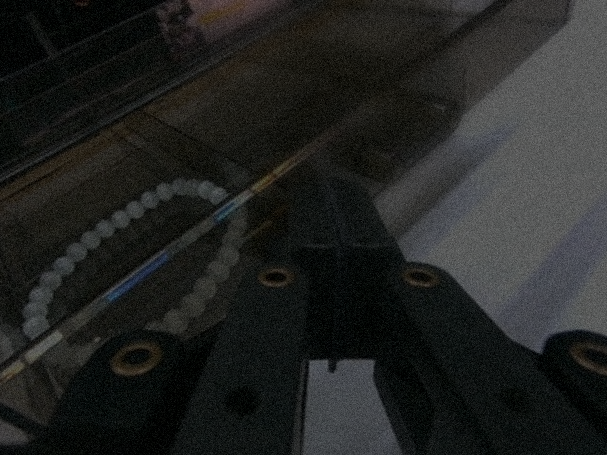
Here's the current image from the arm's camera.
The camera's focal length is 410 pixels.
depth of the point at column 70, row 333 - 7.9 cm
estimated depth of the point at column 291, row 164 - 11.0 cm
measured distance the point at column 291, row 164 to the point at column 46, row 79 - 17.6 cm
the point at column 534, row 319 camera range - 15.4 cm
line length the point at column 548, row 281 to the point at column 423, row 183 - 8.4 cm
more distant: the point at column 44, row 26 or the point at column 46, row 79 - the point at column 44, row 26
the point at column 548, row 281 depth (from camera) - 16.4 cm
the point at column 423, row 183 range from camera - 22.7 cm
